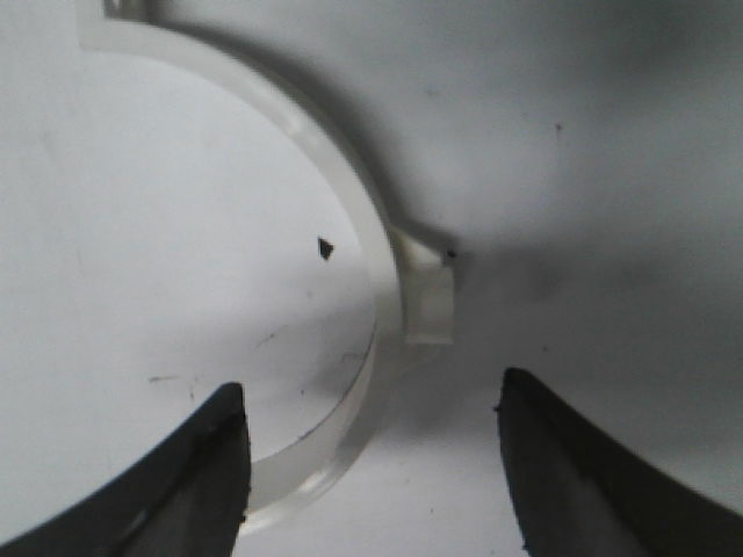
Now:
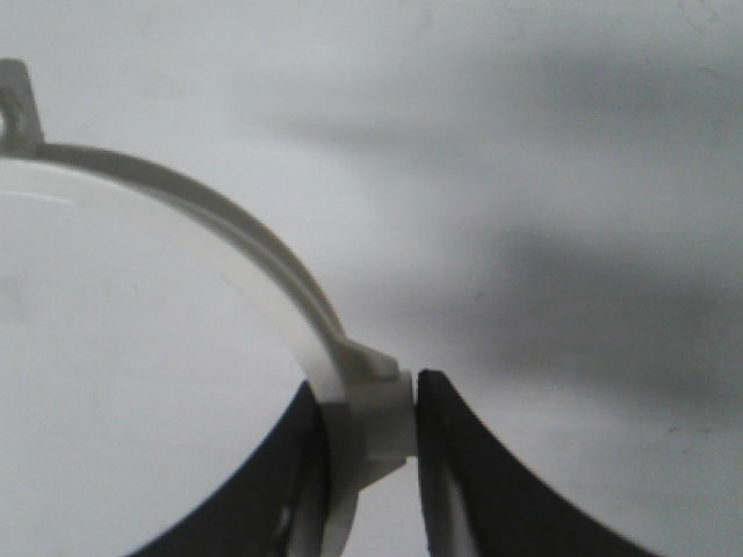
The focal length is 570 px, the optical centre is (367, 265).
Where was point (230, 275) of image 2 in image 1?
moved
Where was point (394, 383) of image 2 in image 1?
moved
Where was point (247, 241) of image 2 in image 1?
moved
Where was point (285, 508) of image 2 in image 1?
on the gripper
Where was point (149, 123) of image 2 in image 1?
out of view
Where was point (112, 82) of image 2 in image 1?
out of view
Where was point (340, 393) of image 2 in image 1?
moved
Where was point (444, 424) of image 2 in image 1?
on the gripper
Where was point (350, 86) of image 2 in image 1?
out of view
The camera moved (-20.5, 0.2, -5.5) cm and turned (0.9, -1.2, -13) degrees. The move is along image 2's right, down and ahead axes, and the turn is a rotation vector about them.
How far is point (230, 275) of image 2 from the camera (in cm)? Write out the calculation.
Match in image 1: it moved, so can't triangulate
Estimated depth ≈ 9.5 cm
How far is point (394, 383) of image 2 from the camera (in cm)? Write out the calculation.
Match in image 1: it moved, so can't triangulate
Estimated depth ≈ 10.7 cm
